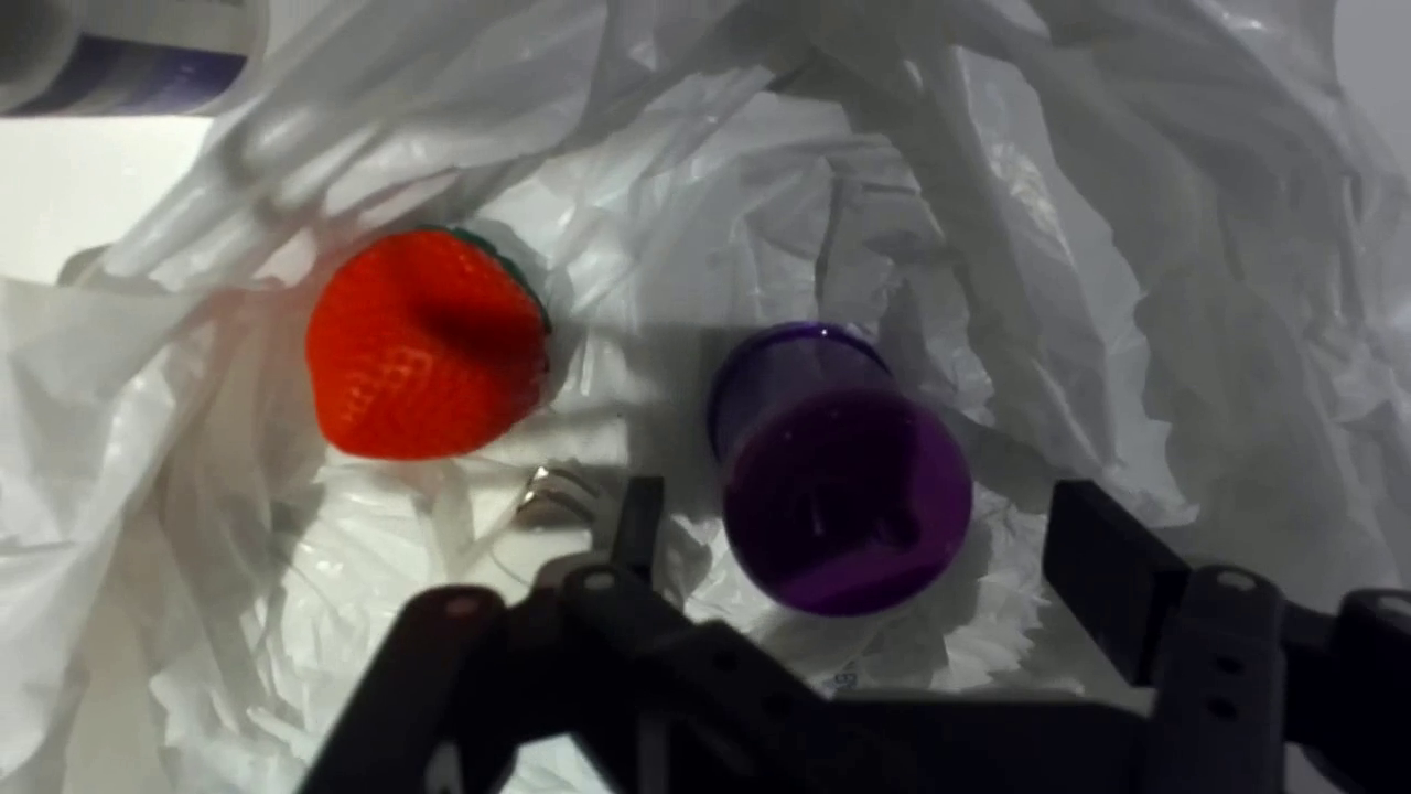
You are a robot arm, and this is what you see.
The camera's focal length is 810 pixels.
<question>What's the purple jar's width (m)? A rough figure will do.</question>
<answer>~0.04 metres.</answer>
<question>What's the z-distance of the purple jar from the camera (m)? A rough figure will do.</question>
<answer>~0.14 metres.</answer>
